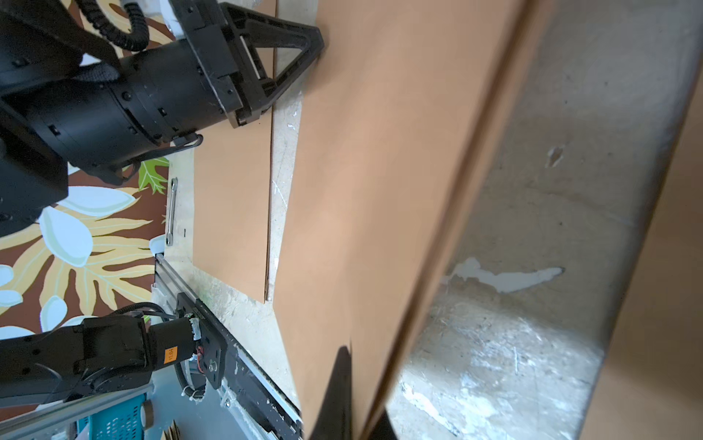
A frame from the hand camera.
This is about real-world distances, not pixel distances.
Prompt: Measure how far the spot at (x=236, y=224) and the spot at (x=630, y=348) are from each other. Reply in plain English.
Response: Estimated: 0.370 meters.

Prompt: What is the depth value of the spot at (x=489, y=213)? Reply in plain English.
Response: Somewhere near 0.144 meters.

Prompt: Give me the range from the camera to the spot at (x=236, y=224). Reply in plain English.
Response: 0.344 meters from the camera.

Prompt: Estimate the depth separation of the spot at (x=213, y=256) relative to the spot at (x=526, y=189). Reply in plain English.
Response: By about 0.261 meters.

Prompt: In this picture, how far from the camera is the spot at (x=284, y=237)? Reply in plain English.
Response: 0.272 meters.

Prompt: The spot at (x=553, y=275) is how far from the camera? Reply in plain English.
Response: It's about 0.126 meters away.

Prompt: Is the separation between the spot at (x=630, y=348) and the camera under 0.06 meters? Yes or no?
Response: No

